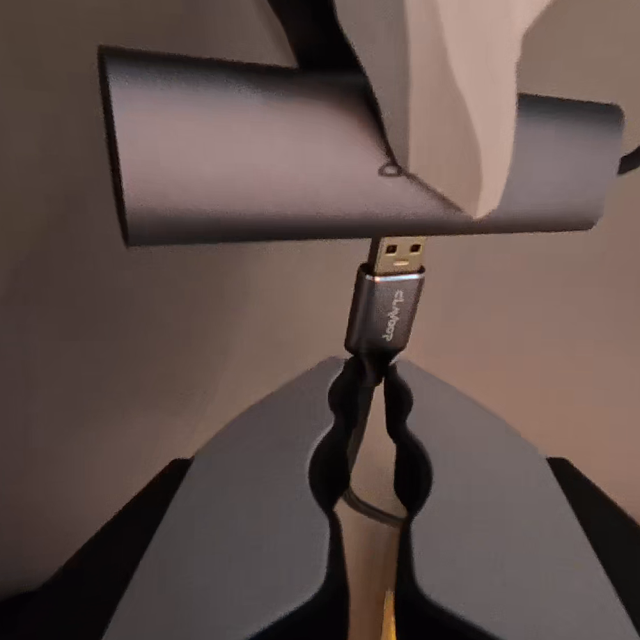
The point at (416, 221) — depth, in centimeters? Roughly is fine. 12 centimeters
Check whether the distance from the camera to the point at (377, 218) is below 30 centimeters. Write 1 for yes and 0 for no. 1
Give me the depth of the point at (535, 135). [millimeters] 119 millimeters
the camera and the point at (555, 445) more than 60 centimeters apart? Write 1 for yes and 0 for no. 0
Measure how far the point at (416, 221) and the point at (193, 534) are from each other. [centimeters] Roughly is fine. 7 centimeters
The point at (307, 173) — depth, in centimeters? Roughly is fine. 10 centimeters
